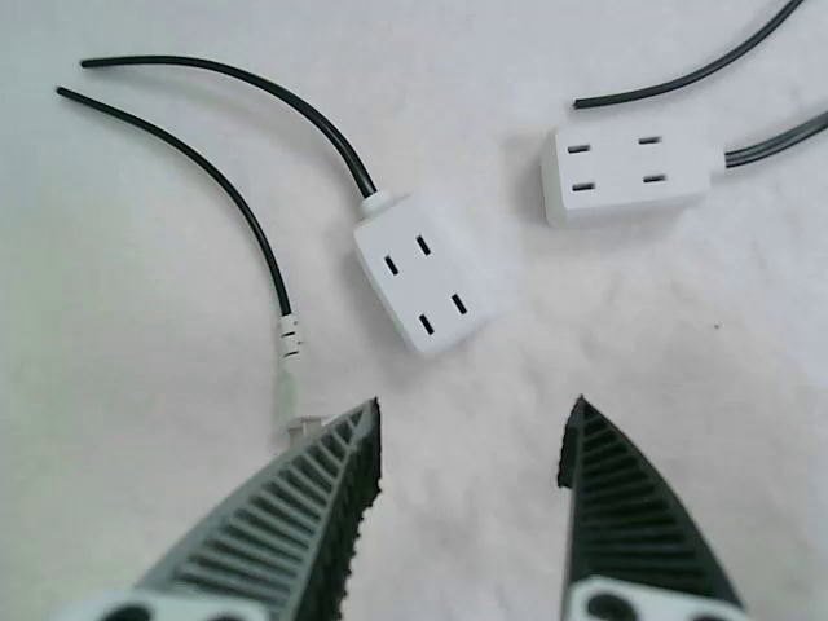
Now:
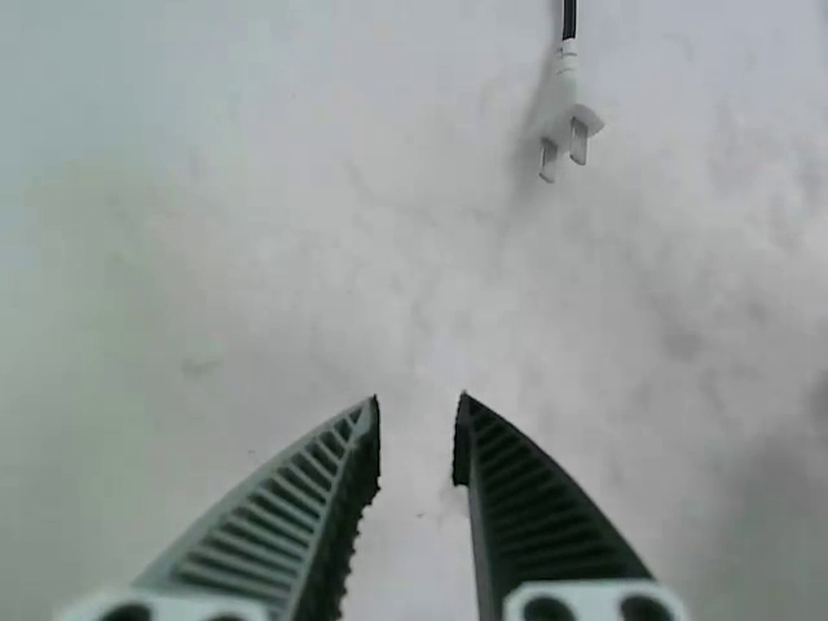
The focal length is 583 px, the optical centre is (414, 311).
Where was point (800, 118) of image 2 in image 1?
[512, 323]
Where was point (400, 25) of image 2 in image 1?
[124, 330]
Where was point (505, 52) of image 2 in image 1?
[232, 331]
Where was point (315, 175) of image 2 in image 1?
[96, 506]
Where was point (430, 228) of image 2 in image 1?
hidden
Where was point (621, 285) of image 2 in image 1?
[405, 529]
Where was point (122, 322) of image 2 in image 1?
out of view
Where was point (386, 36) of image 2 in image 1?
[114, 346]
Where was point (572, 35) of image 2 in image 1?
[285, 307]
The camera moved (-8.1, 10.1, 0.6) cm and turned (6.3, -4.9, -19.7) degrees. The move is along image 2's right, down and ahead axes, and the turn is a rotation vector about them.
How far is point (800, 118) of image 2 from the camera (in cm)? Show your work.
Match in image 1: (512, 323)
Lens distortion: small
Without the rotation = (512, 323) rotated by (-6.3, 4.9, 19.7) degrees = (543, 429)
Parallax in y = 429 - 118 = 311 px
Pixels from centre = 429 - 311 = 118 px
Depth = (focal length · move down - pixels from centre · move ahead) / parallax = (583 · 10.1 - 118 · 0.6) / 311 = (5888.3 - 70.8) / 311 = 5817.5 / 311 = 18.7 cm
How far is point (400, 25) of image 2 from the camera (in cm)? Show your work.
Match in image 1: (124, 330)
Lens distortion: small
Without the rotation = (124, 330) rotated by (-6.3, 4.9, 19.7) degrees = (182, 304)
Parallax in y = 304 - 25 = 279 px
Pixels from centre = 304 - 311 = -7 px
Depth = (focal length · move down - pixels from centre · move ahead) / parallax = (583 · 10.1 - (-7) · 0.6) / 279 = (5888.3 - (-4.2)) / 279 = 5892.5 / 279 = 21.1 cm
